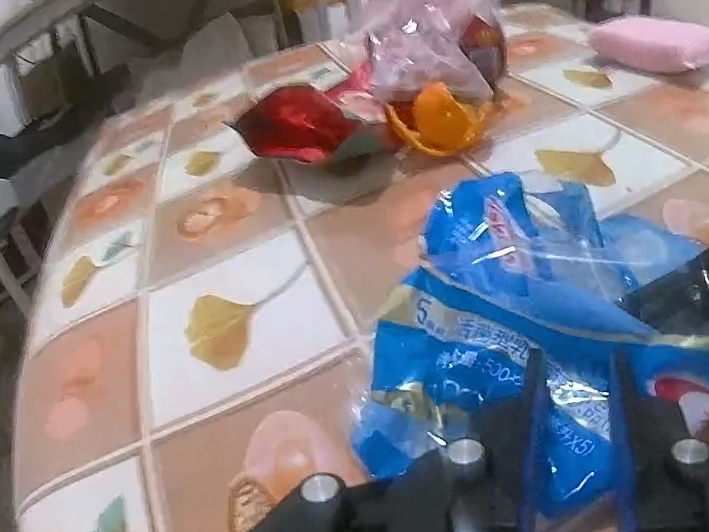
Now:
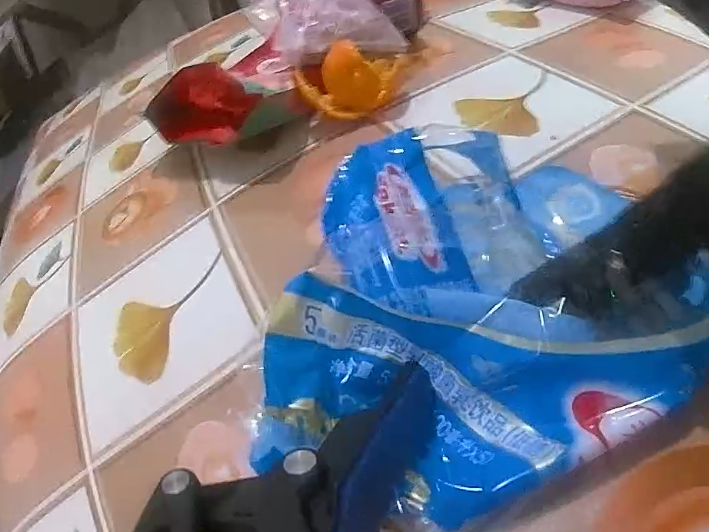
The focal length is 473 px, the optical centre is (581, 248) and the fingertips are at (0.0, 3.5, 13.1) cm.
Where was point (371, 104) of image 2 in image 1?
[459, 144]
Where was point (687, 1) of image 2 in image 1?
out of view
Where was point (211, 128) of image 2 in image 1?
[301, 146]
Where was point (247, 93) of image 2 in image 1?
[345, 118]
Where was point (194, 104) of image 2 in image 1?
[287, 122]
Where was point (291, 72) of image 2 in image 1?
[380, 107]
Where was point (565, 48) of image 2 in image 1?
[636, 110]
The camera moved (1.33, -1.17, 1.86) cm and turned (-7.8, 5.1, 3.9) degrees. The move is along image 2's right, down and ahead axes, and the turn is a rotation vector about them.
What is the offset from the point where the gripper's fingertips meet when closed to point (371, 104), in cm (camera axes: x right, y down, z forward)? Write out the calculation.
Same point in image 1: (459, 144)
Lens distortion: too large to triangulate
Depth by eye ≈ 22.2 cm
Right of the camera ≈ -10.9 cm
Down from the camera ≈ -7.6 cm
Offset = (right, down, depth) − fingertips = (-10.9, -7.6, 22.2) − (0.0, 3.5, 13.1) = (-10.9, -11.1, 9.1) cm
Between the fingers? no
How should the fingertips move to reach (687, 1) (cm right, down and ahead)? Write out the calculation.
Same point in image 1: out of view, so can't triangulate
Depth by eye ≈ 15.2 cm
Right of the camera ≈ 3.9 cm
Down from the camera ≈ -9.0 cm
Offset = (right, down, depth) − fingertips = (3.9, -9.0, 15.2) − (0.0, 3.5, 13.1) = (3.9, -12.5, 2.1) cm
Between the fingers? no
